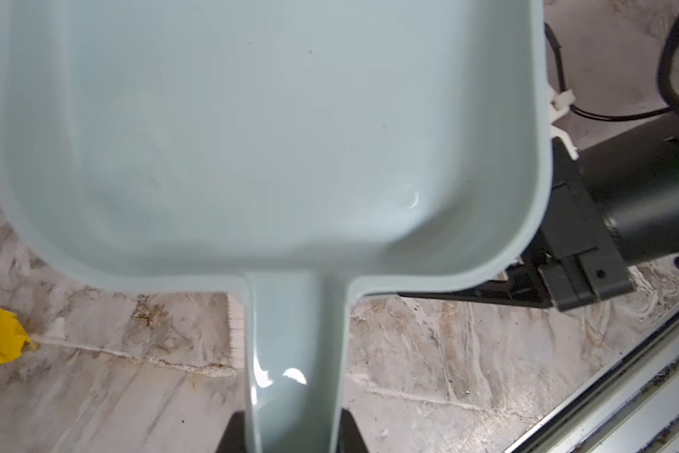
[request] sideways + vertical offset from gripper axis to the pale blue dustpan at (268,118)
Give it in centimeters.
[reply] left 0.4 centimeters and up 6.1 centimeters
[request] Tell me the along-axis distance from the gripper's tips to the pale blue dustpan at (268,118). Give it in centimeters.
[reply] 4.5 centimeters
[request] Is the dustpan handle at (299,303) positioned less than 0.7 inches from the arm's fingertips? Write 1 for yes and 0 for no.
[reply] 0
